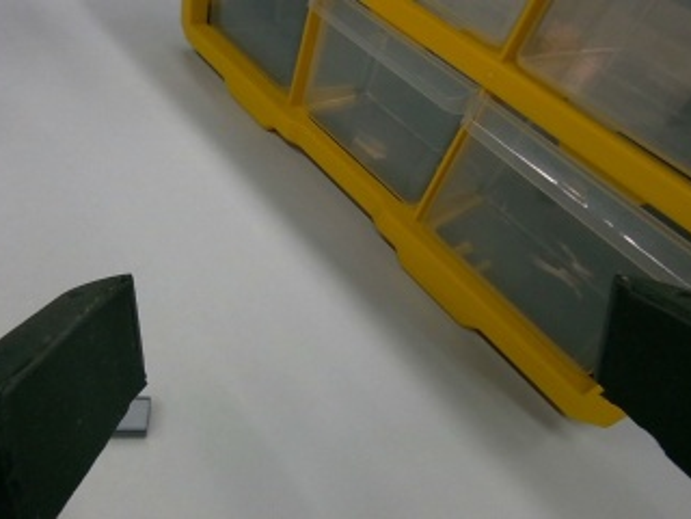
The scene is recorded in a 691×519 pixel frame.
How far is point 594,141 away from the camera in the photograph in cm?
18.4

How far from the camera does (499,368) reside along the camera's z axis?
0.801ft

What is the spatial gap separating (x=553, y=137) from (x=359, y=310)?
0.120 meters

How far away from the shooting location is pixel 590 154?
186mm

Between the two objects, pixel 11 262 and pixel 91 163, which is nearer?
pixel 11 262

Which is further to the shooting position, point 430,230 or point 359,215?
point 359,215

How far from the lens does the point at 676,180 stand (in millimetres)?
170

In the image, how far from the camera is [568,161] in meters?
0.191

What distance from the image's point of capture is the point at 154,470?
0.547ft

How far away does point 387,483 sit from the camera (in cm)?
18.8

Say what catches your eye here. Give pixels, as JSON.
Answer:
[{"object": "plug", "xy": [134, 418]}]

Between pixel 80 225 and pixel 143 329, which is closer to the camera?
pixel 143 329

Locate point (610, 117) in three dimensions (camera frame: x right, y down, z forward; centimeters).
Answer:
(10.0, -5.4, 18.2)

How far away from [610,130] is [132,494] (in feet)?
0.723

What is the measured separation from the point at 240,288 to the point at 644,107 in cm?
18.4

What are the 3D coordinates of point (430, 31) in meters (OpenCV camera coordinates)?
(0.039, -0.105, 0.218)

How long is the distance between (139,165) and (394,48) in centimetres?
15.8

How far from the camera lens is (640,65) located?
0.560ft
